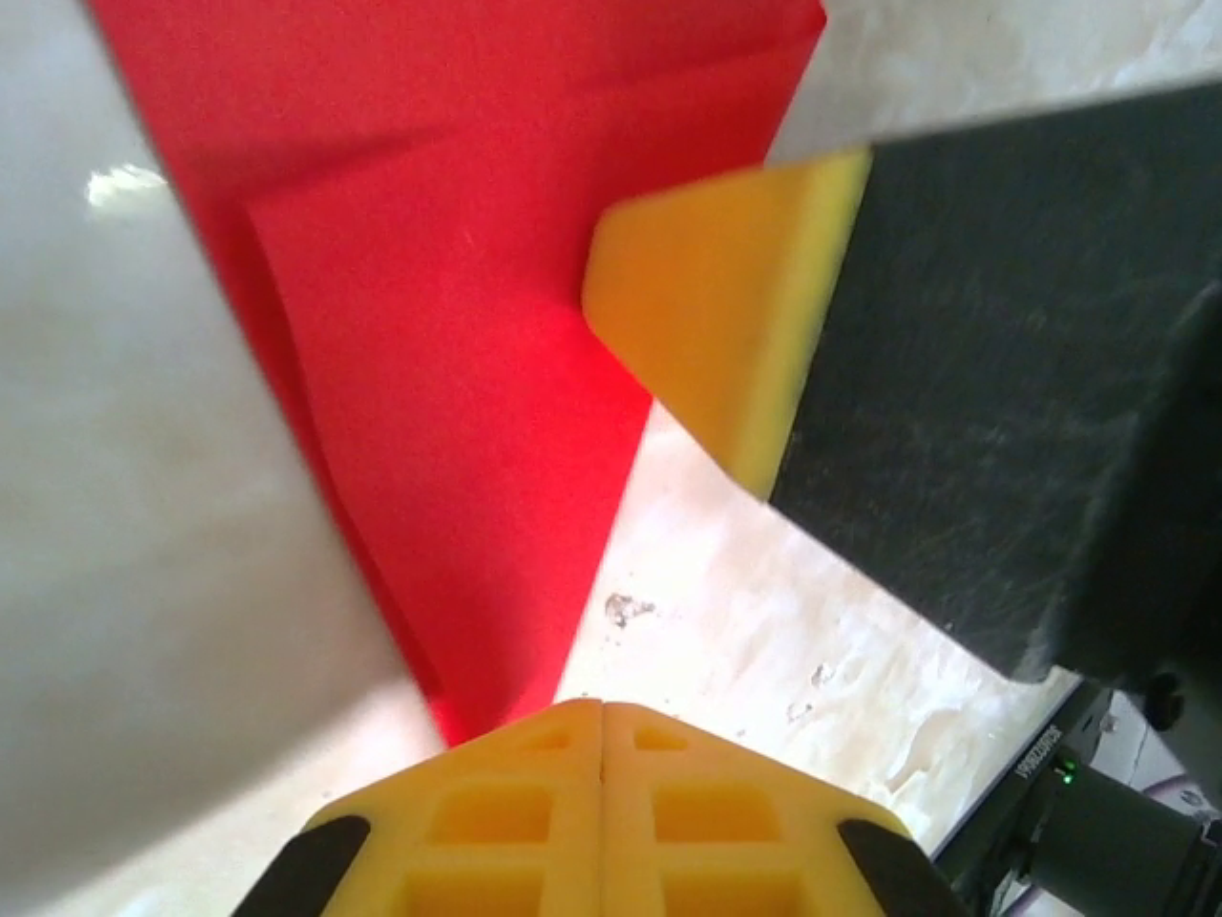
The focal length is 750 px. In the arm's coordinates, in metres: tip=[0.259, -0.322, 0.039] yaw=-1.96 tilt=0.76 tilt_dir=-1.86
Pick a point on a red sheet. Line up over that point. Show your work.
Red sheet: at (396, 172)
Where the gripper would land: (492, 653)
Offset right in the picture ≈ -0.007 m
Offset up in the picture ≈ 0.065 m
Picture right, in the arm's axes = (cos(yaw), sin(yaw)) = (cos(-1.96), sin(-1.96)) = (-0.379, -0.925)
Picture up, in the arm's axes = (-sin(yaw), cos(yaw)) = (0.925, -0.379)
Move = offset right × picture right + offset up × picture up = -0.007 × (-0.379, -0.925) + 0.065 × (0.925, -0.379) = (0.063, -0.018) m
Goal = tip + move = (0.259, -0.322) + (0.063, -0.018) = (0.322, -0.340) m
Length of the move = √(0.063² + (-0.018)²) = 0.066 m
Lined up before moving (within 0.02 m)? 0.066 ≥ 0.02, so no
